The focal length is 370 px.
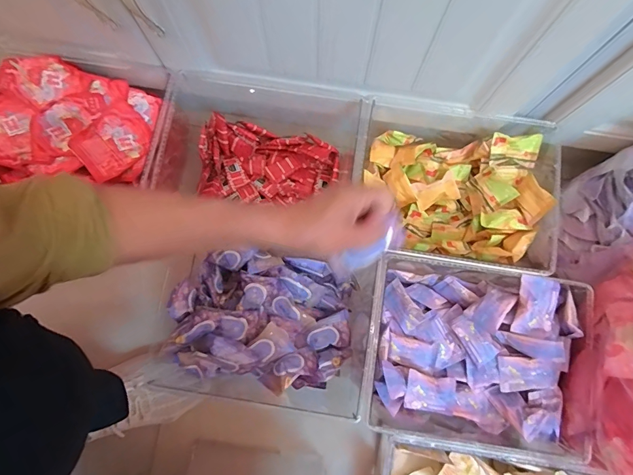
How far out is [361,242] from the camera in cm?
36.5

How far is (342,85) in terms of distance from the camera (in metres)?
0.47

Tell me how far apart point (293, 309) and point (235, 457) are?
242mm

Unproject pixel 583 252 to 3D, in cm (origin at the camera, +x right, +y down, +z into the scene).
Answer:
(37.1, 2.1, 51.3)

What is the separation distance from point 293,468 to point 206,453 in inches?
5.02

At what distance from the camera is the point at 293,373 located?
459 mm

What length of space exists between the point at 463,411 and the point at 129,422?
0.43m

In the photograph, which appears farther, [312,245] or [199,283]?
[199,283]

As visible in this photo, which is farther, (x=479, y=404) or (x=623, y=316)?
(x=479, y=404)

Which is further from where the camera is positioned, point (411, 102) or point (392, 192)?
point (392, 192)

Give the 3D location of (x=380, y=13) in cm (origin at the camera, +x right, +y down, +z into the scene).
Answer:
(6.1, -21.4, 35.3)

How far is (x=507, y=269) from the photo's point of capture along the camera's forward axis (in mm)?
439

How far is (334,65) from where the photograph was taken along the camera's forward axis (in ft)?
1.44

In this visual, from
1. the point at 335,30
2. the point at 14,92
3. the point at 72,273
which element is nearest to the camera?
the point at 72,273

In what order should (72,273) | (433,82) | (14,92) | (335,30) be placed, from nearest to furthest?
(72,273) < (335,30) < (433,82) < (14,92)

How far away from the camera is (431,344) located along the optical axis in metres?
0.47

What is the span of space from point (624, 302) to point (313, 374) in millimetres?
362

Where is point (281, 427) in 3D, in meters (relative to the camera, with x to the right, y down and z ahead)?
(-0.053, 0.285, 0.554)

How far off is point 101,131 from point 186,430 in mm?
444

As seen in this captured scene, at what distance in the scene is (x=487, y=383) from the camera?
0.46 meters

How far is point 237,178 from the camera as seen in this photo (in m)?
0.57

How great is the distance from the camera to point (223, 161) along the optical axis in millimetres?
587

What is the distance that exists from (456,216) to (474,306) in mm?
149
